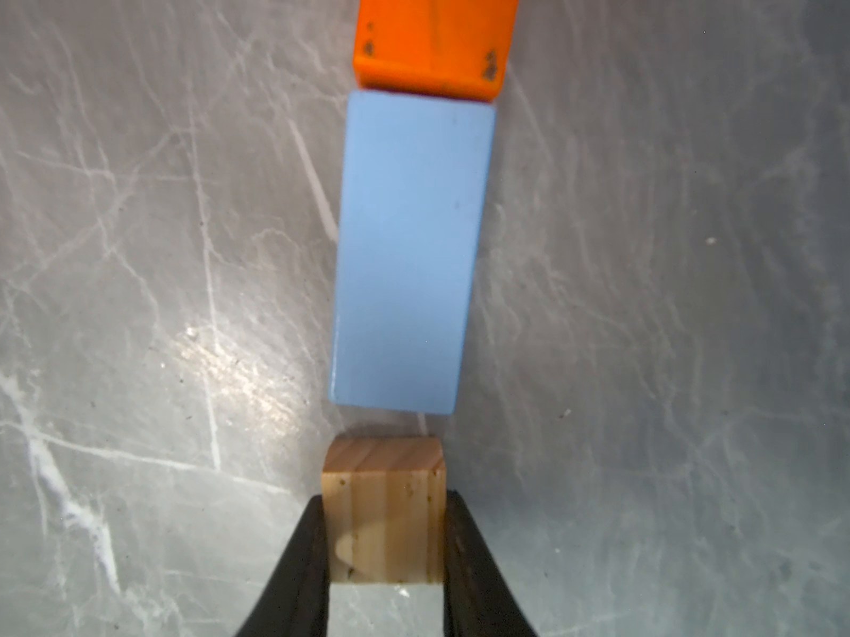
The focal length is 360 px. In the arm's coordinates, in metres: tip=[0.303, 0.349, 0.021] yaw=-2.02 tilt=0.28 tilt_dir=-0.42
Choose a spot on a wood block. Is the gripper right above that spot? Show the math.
Wood block: at (383, 474)
Spot straight below the gripper: (391, 514)
Gap right in the image ~ -0.002 m
Gap up in the image ~ 0.017 m
Image right, in the arm's axes = (cos(yaw), sin(yaw)) = (cos(-2.02), sin(-2.02)) = (-0.434, -0.901)
Image up, in the arm's axes = (-sin(yaw), cos(yaw)) = (0.901, -0.434)
Move = gap right * image right + gap up * image up = -0.002 * (-0.434, -0.901) + 0.017 * (0.901, -0.434) = (0.016, -0.006) m
Target = tip + move = (0.303, 0.349) + (0.016, -0.006) = (0.319, 0.343) m
Length of the move = sqrt(0.016**2 + (-0.006)**2) = 0.017 m
Lined up (within 0.02 m)? 0.017 < 0.02, so yes
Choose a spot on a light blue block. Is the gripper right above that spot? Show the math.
Light blue block: at (409, 248)
Spot straight below the gripper: (391, 514)
Gap right in the image ~ 0.003 m
Gap up in the image ~ 0.066 m
Image right, in the arm's axes = (cos(yaw), sin(yaw)) = (cos(-2.02), sin(-2.02)) = (-0.434, -0.901)
Image up, in the arm's axes = (-sin(yaw), cos(yaw)) = (0.901, -0.434)
Move = gap right * image right + gap up * image up = 0.003 * (-0.434, -0.901) + 0.066 * (0.901, -0.434) = (0.058, -0.031) m
Target = tip + move = (0.303, 0.349) + (0.058, -0.031) = (0.361, 0.318) m
Length of the move = sqrt(0.058**2 + (-0.031)**2) = 0.066 m
Lined up (within 0.02 m)? 0.066 >= 0.02, so no
